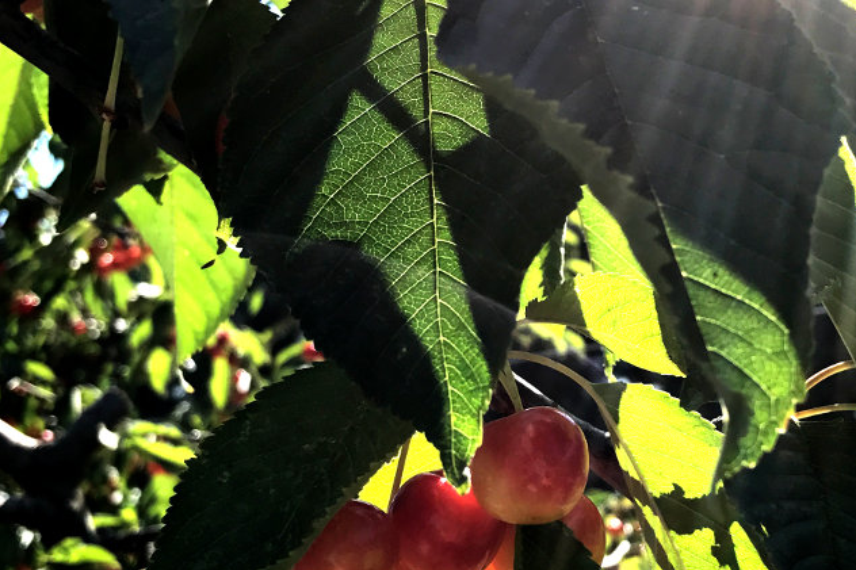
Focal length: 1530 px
Q: Report the depth value at the cherry stem at (109,115). No need to be exact. Use a full sentence.
A: The range from the camera to the cherry stem at (109,115) is 26 centimeters.
Q: Which is closer to the camera if you compare the cluster of cherries at (442,543) and the green leaf at (415,178)? Use a full sentence.
A: Depth-wise, of the cluster of cherries at (442,543) and the green leaf at (415,178), the nearer is the green leaf.
